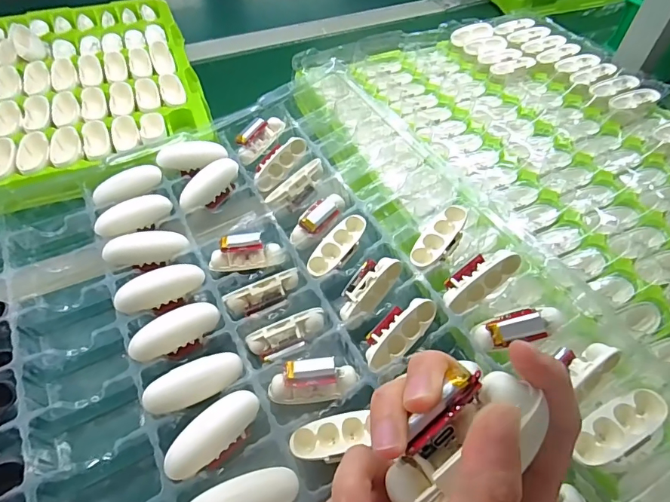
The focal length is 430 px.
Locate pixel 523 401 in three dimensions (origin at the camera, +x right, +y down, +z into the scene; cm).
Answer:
(6.3, 5.0, 14.2)

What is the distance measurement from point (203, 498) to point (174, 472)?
0.026 m

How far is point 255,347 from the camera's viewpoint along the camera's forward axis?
32.7 centimetres

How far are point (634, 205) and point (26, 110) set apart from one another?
684 millimetres

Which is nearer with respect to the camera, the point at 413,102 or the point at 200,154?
the point at 200,154

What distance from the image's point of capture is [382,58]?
590mm

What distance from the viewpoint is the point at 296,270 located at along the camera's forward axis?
357mm

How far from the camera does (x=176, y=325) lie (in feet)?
1.035

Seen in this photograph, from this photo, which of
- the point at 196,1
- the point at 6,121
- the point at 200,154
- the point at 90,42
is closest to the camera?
the point at 200,154

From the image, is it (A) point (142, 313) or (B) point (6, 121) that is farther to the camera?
(B) point (6, 121)

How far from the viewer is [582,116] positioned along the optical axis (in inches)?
20.50

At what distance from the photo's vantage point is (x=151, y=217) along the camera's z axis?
0.392m

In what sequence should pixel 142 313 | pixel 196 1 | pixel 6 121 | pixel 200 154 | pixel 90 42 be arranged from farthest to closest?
pixel 196 1 > pixel 90 42 > pixel 6 121 > pixel 200 154 > pixel 142 313

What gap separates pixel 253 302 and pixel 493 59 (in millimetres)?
468

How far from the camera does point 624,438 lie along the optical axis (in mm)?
241

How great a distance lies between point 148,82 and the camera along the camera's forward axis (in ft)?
1.803

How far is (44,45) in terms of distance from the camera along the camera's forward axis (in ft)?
1.893

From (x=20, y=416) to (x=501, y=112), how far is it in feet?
1.789

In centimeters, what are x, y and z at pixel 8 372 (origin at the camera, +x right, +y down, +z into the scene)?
(-23.0, 8.6, 30.0)

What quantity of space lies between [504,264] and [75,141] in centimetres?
47.1

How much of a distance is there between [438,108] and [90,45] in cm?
49.4

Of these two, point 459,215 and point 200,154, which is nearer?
point 459,215

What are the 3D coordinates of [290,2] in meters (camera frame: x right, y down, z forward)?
(-0.204, -1.132, 1.938)
